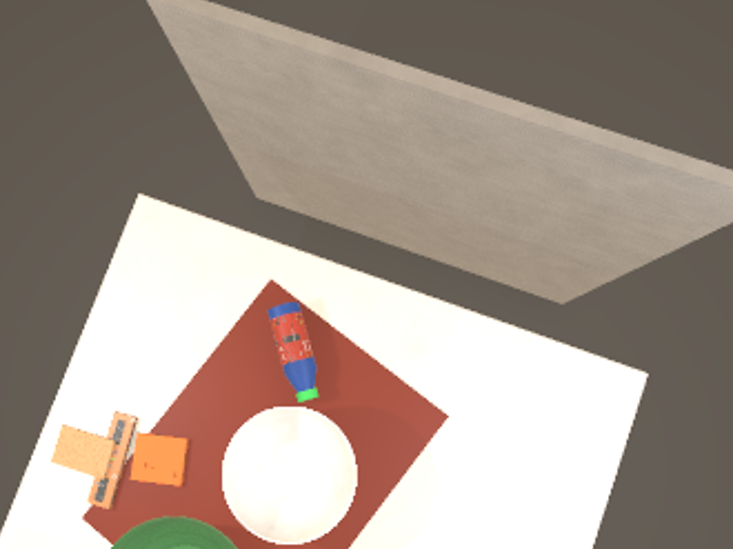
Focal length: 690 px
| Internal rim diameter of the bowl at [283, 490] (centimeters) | 17.2 |
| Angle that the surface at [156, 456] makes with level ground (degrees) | 3 |
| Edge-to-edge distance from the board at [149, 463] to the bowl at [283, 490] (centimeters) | 8.8 |
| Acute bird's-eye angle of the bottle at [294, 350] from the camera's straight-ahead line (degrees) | 15 |
